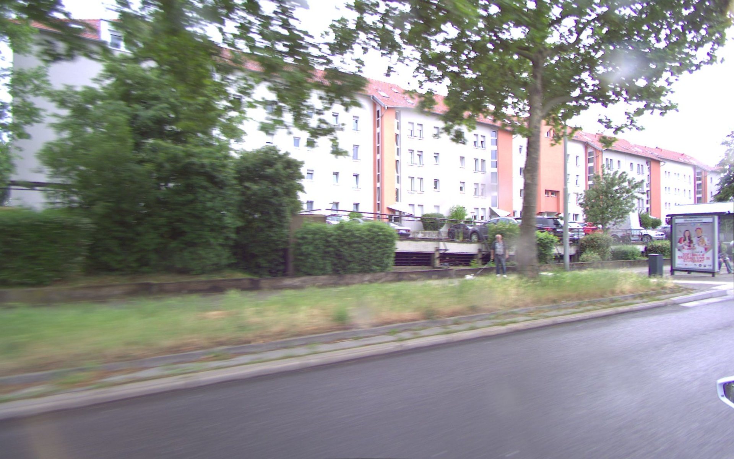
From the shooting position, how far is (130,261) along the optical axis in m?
9.95

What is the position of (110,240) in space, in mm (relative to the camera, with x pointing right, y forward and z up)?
(-6598, 9585, -201)

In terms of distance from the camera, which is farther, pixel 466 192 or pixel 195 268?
pixel 466 192

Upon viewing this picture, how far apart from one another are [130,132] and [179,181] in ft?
9.78

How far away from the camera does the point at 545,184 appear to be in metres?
49.2

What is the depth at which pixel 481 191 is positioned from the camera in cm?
4337

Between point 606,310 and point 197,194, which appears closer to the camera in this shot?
point 606,310

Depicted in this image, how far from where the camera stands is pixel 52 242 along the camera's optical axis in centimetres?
858

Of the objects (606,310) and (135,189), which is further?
(135,189)

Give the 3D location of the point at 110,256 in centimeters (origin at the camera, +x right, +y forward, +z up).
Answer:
(-668, 969, -61)

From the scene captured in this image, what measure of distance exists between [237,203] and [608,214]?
19.9 metres

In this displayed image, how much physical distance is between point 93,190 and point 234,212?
335cm

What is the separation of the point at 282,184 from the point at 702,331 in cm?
1042

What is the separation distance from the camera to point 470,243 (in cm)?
1696

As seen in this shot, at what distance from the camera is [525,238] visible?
8889mm

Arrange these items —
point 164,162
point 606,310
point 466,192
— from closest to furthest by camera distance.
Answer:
point 606,310
point 164,162
point 466,192

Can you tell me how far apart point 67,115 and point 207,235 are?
6055mm

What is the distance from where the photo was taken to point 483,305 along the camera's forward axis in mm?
6478

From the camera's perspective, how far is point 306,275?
37.9ft

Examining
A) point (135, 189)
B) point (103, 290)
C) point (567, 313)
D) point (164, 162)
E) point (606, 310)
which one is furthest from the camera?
point (164, 162)

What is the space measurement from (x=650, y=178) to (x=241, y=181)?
71331mm

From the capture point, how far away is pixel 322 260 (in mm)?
11864

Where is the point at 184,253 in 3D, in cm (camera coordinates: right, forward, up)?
(-500, 1014, -55)
